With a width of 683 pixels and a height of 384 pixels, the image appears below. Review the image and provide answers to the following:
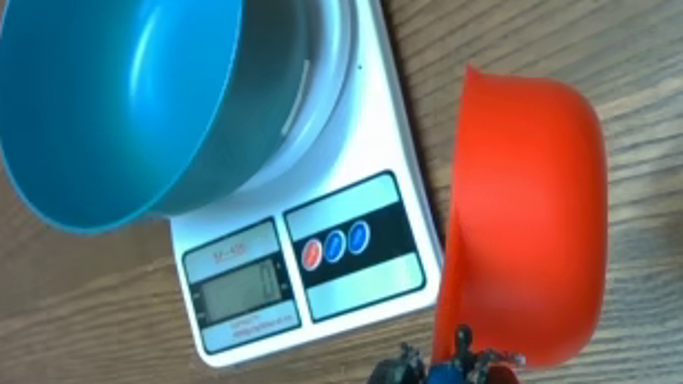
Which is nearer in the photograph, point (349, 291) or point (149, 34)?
point (349, 291)

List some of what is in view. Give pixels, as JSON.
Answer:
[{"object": "display window", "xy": [240, 298]}]

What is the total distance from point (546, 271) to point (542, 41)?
0.674 feet

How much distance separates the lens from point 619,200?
0.282 metres

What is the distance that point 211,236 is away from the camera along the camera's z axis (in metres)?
0.393

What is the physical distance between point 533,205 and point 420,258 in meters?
0.196

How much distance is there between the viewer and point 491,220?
0.413 feet

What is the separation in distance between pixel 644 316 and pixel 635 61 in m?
0.104

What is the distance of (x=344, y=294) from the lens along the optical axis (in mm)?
345

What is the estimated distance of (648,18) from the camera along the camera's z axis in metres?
0.279

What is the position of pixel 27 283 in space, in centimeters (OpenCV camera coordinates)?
(-20.6, 5.9, 53.1)

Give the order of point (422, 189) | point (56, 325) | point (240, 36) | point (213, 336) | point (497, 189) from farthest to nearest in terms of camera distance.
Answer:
point (56, 325) → point (213, 336) → point (422, 189) → point (240, 36) → point (497, 189)

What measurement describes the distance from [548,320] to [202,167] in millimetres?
191

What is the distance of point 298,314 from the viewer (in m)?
0.361

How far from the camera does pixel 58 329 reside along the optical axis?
50.4 cm

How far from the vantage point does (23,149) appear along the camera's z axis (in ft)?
1.210

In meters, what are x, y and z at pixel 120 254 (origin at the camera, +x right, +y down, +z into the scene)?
(-0.131, 0.037, 0.474)

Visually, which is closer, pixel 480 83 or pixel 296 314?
pixel 480 83
